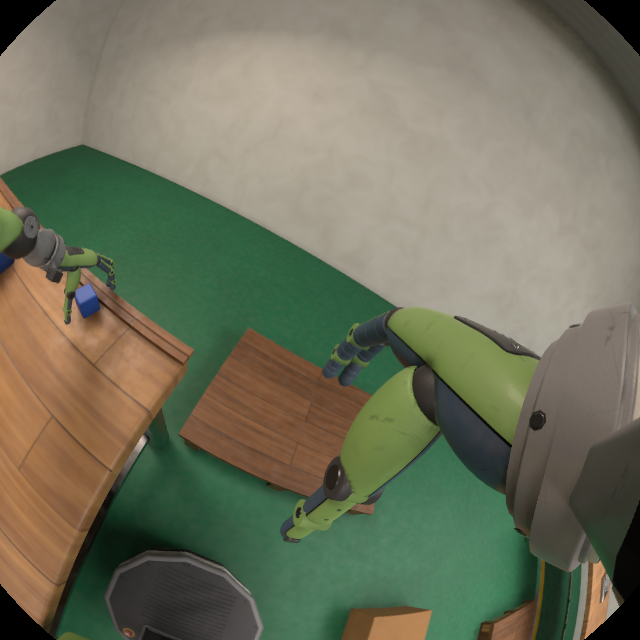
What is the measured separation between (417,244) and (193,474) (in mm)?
2750

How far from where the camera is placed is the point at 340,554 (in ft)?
3.152

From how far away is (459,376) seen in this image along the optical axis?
0.060 metres

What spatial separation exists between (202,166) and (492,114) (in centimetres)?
325.4

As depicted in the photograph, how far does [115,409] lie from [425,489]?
1.984m

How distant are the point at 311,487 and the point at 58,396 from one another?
1.151m

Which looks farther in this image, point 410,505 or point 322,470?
point 410,505

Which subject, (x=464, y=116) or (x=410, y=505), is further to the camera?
(x=464, y=116)

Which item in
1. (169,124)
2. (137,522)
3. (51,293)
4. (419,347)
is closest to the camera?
(419,347)

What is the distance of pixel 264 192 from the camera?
252.0 cm

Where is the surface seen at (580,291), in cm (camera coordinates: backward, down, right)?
(-201.8, -38.1, 347.9)

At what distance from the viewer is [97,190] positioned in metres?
1.833

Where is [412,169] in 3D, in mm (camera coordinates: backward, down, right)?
(-2008, -1460, 897)

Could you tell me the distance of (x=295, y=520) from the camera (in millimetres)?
105

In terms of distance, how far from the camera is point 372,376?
6.624 feet

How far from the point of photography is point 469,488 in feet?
5.321

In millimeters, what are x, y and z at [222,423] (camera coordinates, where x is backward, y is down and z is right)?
(-1089, 506, -477)

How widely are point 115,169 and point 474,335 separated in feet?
13.924

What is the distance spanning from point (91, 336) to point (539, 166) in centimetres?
334.9

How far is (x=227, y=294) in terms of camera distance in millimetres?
1862

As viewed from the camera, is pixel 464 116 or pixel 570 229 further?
pixel 570 229

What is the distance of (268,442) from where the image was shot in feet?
3.725

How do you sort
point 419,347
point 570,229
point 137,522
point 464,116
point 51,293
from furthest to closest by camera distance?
point 570,229
point 464,116
point 137,522
point 51,293
point 419,347
